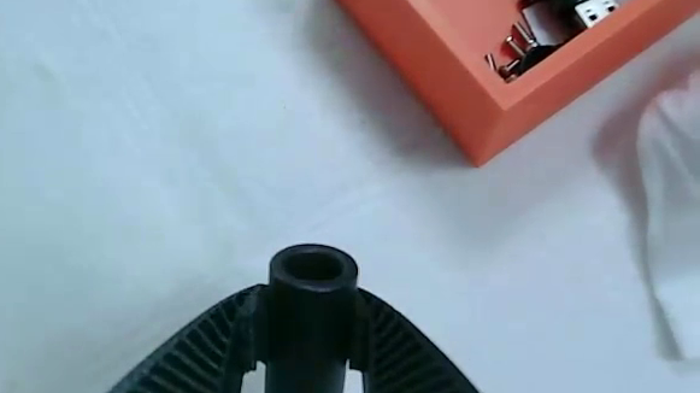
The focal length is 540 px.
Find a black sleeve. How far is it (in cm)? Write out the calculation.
Pixel: (311, 298)
Edge pixels: (265, 329), (354, 336)
Span in the image = √((354 − 265)² + (336 − 329)²) = 89 px
Physical span ≈ 2.1 cm
Depth = focal length × physical span ÷ span in the image = 540 × 2.1 ÷ 89 = 12.7 cm
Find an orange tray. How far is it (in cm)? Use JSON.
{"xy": [406, 46], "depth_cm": 17.8}
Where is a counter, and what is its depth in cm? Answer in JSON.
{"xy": [111, 116], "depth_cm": 21.6}
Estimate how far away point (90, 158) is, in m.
0.214
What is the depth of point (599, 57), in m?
0.158
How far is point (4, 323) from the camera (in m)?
0.205
